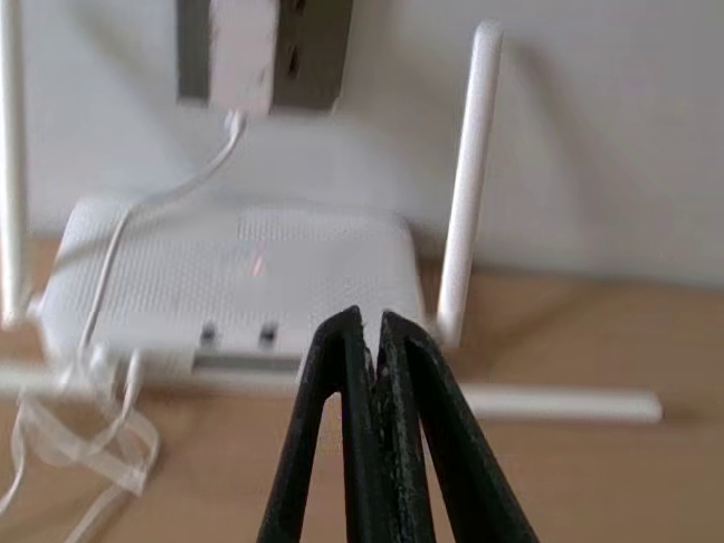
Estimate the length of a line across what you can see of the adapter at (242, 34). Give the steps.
True size ≈ 3.3 cm
Endpoints: (210, 34), (277, 35)
Apparent size = √((277 - 210)² + (35 - 34)²) = 67 px
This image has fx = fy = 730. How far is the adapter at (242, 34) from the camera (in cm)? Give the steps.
Distance = focal length × true size / apparent size = 730 × 3.3 / 67 = 36.0 cm
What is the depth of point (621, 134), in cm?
43.4
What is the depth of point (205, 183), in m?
0.46
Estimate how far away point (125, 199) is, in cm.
45.9
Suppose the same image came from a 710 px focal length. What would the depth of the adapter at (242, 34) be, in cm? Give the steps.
Distance = focal length × true size / apparent size = 710 × 3.3 / 67 = 35.0 cm
